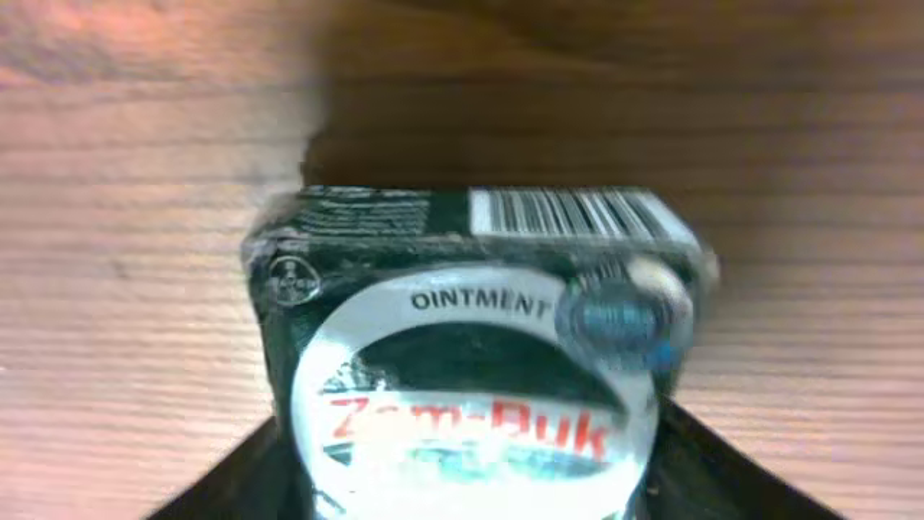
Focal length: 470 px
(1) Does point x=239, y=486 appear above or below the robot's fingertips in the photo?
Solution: below
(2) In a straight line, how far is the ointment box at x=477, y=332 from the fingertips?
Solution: 4.2 cm
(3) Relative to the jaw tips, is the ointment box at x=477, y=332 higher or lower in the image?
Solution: higher
